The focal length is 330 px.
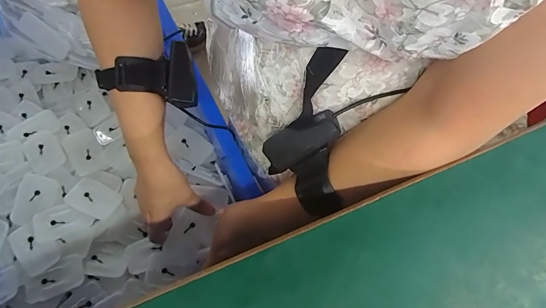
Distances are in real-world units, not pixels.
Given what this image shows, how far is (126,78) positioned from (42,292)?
0.289 m

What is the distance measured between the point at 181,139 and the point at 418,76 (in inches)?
13.82

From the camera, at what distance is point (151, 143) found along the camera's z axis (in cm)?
36.0

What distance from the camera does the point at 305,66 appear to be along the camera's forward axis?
0.289m

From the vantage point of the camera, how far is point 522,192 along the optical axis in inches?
17.80

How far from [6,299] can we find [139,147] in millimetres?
251

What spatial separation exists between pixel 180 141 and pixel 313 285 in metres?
0.299

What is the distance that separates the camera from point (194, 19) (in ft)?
3.748

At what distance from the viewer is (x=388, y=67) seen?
276mm

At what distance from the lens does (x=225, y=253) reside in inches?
14.60

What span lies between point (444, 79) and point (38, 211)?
492 mm

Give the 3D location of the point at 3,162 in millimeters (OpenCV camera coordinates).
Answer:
(-375, 12, 458)

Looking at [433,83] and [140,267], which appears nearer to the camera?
[433,83]

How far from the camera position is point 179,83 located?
14.40 inches

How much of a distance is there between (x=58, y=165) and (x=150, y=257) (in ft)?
0.595

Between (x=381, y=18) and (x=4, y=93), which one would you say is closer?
(x=381, y=18)

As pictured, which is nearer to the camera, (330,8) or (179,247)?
(330,8)

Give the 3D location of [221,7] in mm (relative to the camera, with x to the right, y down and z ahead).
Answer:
(-35, -98, 221)

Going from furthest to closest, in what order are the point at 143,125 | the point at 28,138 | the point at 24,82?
the point at 24,82, the point at 28,138, the point at 143,125

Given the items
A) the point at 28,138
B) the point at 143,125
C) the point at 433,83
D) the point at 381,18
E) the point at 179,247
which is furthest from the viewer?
the point at 28,138

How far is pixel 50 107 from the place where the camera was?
515 millimetres

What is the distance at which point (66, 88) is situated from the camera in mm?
545

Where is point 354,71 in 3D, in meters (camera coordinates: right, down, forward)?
(0.069, -0.070, 0.280)
